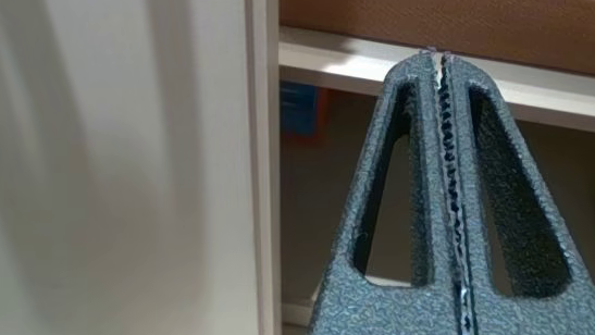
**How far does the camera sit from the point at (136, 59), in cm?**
The point at (136, 59) sits 53.5 centimeters from the camera.

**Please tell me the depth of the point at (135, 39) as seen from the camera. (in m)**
The camera sees the point at (135, 39) at a depth of 0.522 meters.

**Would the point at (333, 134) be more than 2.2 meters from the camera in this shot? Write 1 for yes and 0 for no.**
0

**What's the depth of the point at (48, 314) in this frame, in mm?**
The point at (48, 314) lies at roughly 808 millimeters from the camera.

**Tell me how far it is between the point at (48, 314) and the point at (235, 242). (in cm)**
The segment joining the point at (48, 314) and the point at (235, 242) has a length of 27.7 centimeters.

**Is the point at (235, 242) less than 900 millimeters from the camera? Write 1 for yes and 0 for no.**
1

